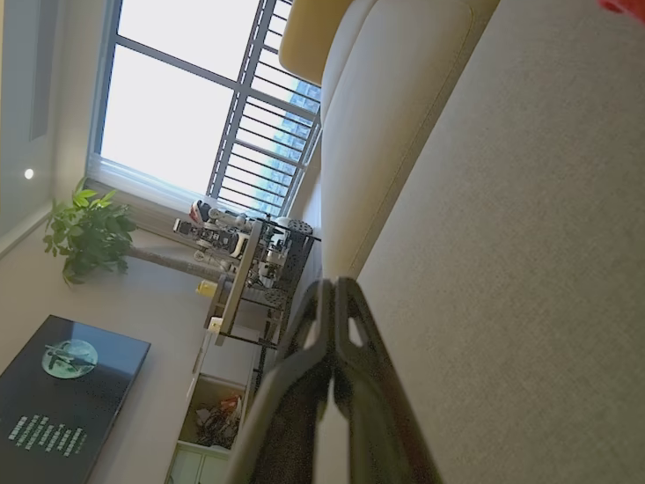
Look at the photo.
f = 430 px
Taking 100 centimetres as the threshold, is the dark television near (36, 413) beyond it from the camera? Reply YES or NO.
YES
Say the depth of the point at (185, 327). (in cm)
The depth is 351.2 centimetres.
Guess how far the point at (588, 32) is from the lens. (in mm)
Maybe 217 millimetres.
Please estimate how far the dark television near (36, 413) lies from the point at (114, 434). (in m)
They're about 0.459 metres apart.
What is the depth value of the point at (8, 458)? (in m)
Looks like 2.342 metres.
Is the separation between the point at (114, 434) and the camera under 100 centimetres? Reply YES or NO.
NO
